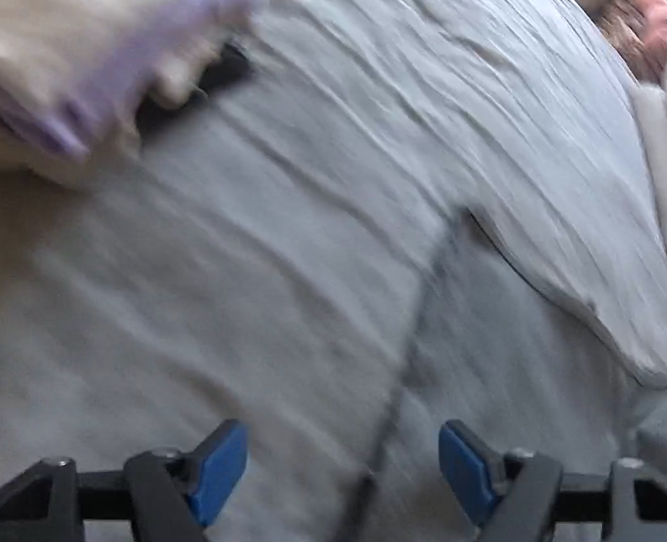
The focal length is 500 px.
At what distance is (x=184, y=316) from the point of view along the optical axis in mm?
176

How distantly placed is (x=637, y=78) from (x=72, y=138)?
181.0cm

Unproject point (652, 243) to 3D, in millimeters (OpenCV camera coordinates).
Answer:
(443, -47, 589)

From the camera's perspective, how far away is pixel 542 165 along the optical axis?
1.408 feet

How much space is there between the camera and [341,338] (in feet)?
0.705

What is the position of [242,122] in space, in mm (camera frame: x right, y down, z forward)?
(-44, -73, 231)

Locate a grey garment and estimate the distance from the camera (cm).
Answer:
(229, 324), 18.6 cm

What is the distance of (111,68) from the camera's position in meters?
0.121

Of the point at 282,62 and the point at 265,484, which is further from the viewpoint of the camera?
the point at 282,62

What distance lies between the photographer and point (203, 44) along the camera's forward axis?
0.181 meters

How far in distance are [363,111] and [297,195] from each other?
9.2cm

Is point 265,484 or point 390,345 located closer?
point 265,484

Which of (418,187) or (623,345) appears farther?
(623,345)

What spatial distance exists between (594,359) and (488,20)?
0.410 m

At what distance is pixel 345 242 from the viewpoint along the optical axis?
239 mm

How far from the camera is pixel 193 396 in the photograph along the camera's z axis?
0.166 metres

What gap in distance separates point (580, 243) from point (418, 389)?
10.95 inches

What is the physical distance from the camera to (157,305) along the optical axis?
0.562ft
